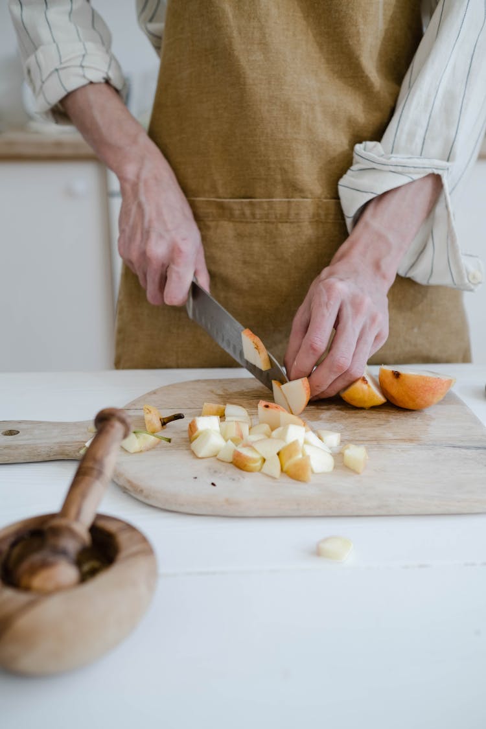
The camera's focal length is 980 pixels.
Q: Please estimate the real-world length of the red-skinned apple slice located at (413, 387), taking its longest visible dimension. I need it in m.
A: Around 0.07 m.
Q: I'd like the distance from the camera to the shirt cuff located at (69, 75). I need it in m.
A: Around 1.19 m.
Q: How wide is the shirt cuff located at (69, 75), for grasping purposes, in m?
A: Around 0.11 m.
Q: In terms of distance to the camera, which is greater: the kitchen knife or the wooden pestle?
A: The kitchen knife.
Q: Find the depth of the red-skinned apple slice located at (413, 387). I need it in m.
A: Around 1.01 m.
